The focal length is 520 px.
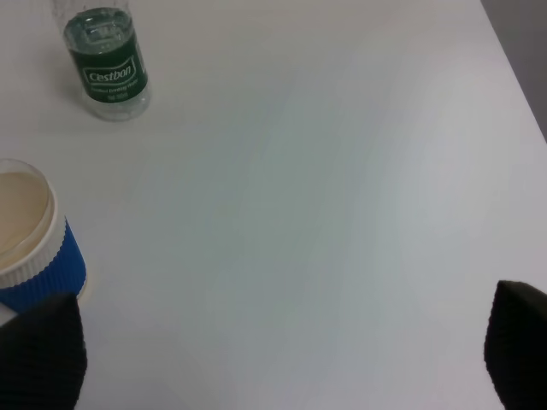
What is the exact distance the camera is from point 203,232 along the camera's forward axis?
0.387 m

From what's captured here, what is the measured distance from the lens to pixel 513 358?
10.4 cm

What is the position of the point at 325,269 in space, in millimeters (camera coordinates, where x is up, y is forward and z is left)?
(-46, 375, -36)

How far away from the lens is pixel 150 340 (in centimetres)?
33.3

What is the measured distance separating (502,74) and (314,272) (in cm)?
31.1

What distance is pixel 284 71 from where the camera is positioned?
509 mm

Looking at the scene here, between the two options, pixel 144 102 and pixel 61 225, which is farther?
pixel 144 102

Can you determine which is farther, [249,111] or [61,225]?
[249,111]

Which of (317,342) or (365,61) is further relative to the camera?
(365,61)

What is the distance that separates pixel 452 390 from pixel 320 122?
247 millimetres

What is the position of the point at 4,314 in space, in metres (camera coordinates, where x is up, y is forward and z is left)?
(-0.070, 0.336, 0.173)

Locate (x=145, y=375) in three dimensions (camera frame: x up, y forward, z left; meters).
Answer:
(-0.104, 0.319, 0.079)

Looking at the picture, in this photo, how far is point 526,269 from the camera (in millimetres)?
387

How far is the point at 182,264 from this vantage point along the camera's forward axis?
14.52 inches

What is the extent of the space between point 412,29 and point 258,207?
0.971ft

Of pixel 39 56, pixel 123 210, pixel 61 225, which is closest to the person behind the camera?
pixel 61 225

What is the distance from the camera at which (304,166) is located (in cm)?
43.5

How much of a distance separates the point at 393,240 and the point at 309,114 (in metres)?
0.147

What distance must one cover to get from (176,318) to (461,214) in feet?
0.767

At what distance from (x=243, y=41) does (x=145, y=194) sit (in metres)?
0.216

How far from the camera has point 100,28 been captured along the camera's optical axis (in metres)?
0.399

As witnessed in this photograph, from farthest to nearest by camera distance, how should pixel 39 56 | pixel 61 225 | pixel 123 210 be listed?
pixel 39 56, pixel 123 210, pixel 61 225

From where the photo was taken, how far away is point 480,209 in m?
0.419
